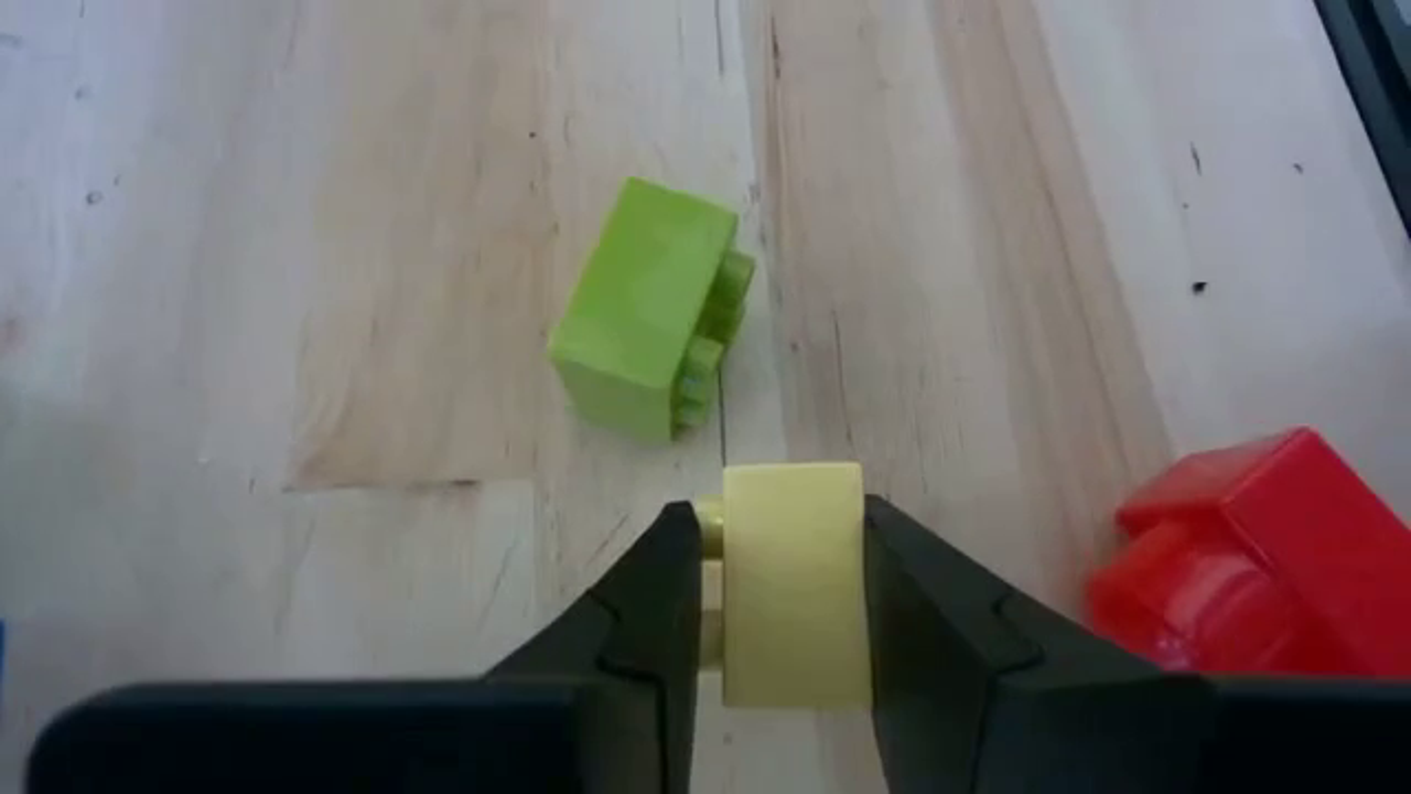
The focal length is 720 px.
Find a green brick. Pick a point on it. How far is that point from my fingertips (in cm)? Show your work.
Where the fingertips would meet: pixel (777, 529), depth ≈ 11.0 cm
Green brick: pixel (644, 334), depth ≈ 9.8 cm
Forward = object depth − fingertip depth = 9.8 − 11.0 = -1.2 cm
Right of the fingertips ≈ -1.9 cm
Down from the fingertips ≈ -2.9 cm
Distance = √(forward² + right² + down²) = √((-1.2)² + (-1.9)² + (-2.9)²) = 3.7 cm
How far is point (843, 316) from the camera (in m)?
0.133
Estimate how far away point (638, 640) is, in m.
0.065
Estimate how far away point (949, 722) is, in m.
0.067
